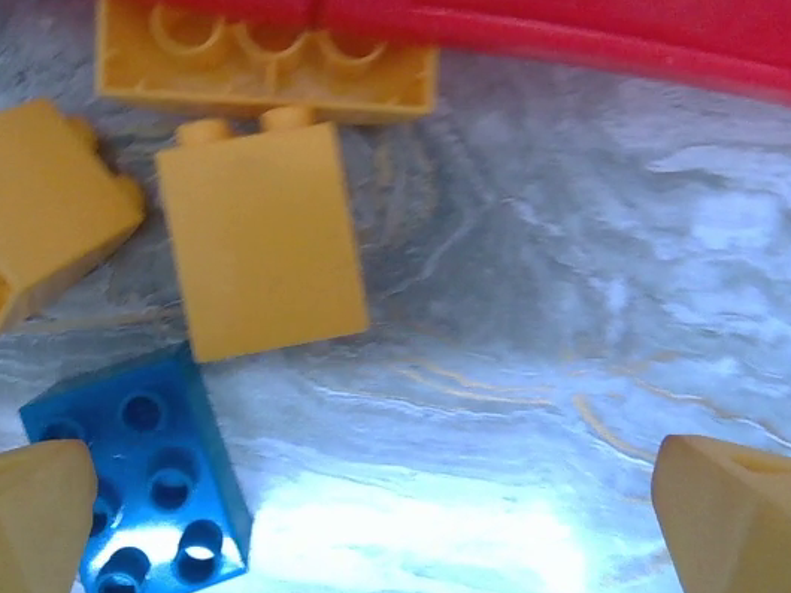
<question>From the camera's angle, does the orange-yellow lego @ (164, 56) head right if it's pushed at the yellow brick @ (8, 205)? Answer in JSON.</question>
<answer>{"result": "no"}</answer>
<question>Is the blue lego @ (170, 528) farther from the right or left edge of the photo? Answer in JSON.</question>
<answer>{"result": "right"}</answer>
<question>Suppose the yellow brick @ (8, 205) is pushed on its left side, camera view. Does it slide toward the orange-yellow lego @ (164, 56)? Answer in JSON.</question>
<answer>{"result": "yes"}</answer>
